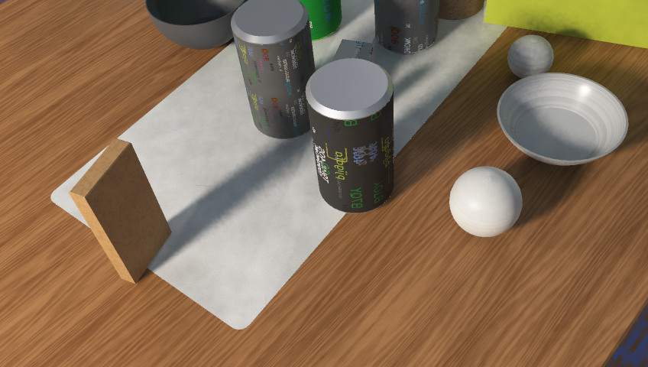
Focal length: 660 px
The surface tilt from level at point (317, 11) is 90 degrees.
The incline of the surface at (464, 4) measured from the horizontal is 85 degrees.
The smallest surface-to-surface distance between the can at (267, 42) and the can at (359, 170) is 0.05 m.
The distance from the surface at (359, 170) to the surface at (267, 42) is 0.13 m.
